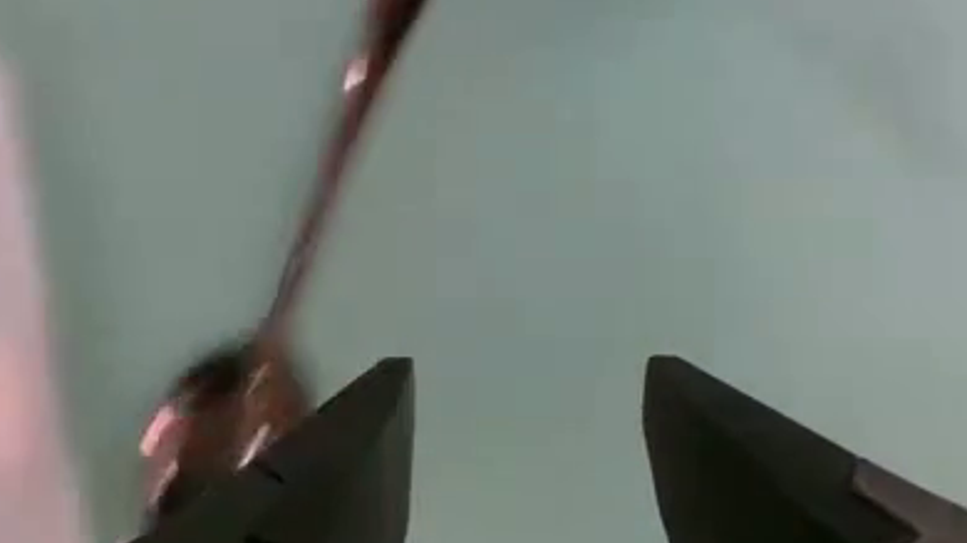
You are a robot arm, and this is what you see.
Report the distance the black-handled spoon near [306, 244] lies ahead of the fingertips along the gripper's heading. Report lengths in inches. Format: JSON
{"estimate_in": 4.1}
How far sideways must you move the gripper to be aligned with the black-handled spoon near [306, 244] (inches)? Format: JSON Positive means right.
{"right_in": -2.1}
